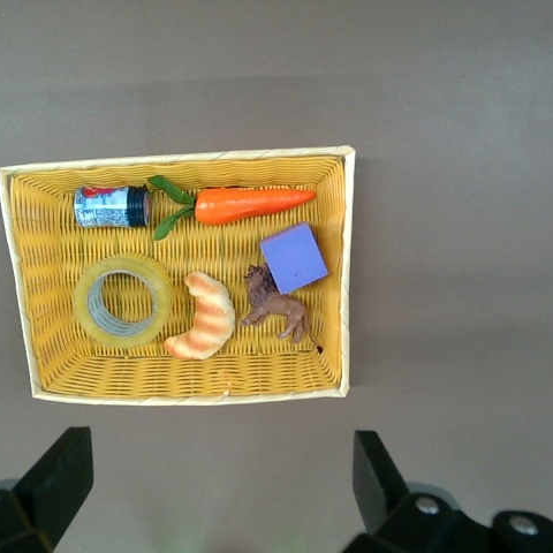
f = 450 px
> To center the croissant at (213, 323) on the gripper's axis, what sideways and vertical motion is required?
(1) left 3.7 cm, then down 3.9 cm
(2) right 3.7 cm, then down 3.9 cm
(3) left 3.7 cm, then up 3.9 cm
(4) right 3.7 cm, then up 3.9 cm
1
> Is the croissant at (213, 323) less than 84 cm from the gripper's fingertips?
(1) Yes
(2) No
1
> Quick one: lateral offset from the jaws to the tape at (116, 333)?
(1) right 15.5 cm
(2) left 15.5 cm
2
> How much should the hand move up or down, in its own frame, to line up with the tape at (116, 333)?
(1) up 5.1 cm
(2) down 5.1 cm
2
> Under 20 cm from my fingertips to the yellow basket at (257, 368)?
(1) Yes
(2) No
2
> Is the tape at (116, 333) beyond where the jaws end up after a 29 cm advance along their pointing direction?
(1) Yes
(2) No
1
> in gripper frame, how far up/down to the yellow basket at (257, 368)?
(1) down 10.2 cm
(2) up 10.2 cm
1
